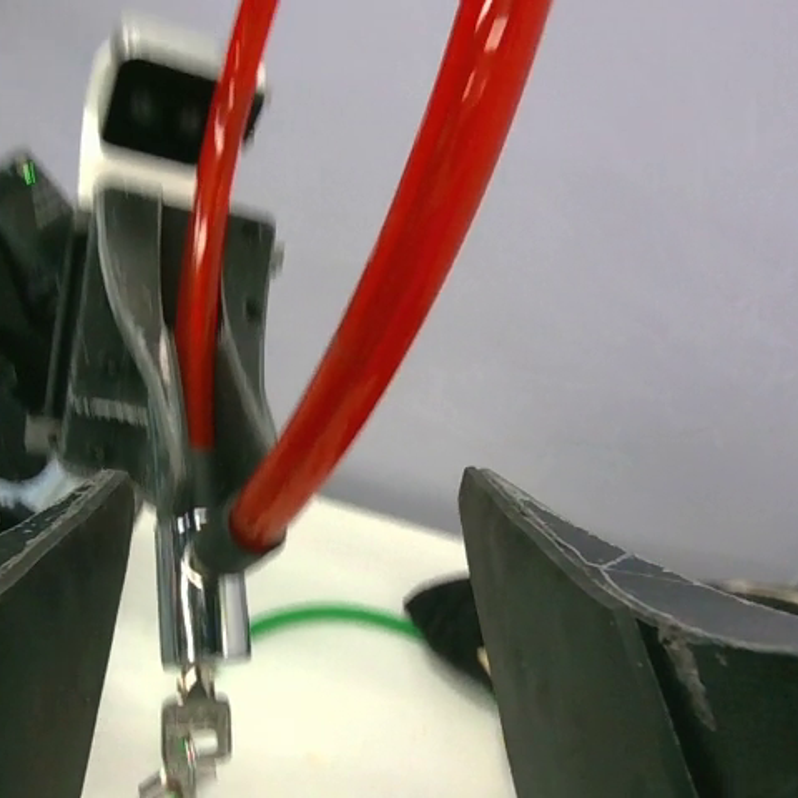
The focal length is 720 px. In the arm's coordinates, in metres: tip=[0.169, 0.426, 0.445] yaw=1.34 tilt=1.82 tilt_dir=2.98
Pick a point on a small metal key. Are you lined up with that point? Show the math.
Small metal key: pixel (185, 740)
Where the gripper would land, going straight down: (280, 528)
Error right in the image ≈ -0.008 m
Error up in the image ≈ -0.013 m
Image right, in the arm's axes = (cos(yaw), sin(yaw)) = (cos(1.34), sin(1.34)) = (0.229, 0.973)
Image up, in the arm's axes = (-sin(yaw), cos(yaw)) = (-0.973, 0.229)
Move = error right × image right + error up × image up = -0.008 × (0.229, 0.973) + (-0.013) × (-0.973, 0.229) = (0.011, -0.011) m
Target = tip + move = (0.169, 0.426) + (0.011, -0.011) = (0.180, 0.415) m
Length of the move = √(0.011² + (-0.011)²) = 0.016 m
Lined up (within 0.02 m)? 0.016 < 0.02, so yes
